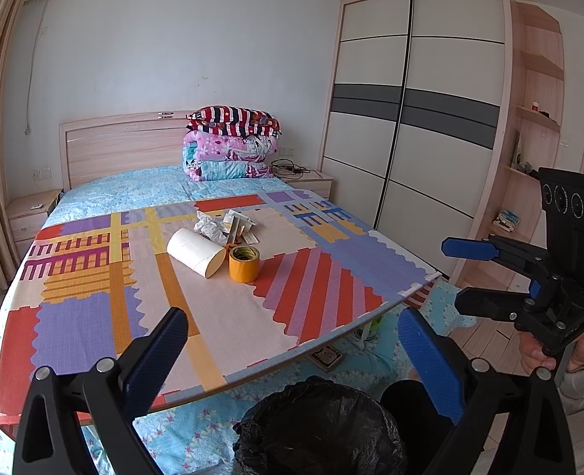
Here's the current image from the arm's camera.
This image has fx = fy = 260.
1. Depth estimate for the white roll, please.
393 mm
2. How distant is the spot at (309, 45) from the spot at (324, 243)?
2296 mm
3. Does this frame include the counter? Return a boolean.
true
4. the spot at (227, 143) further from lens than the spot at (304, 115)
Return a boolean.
false
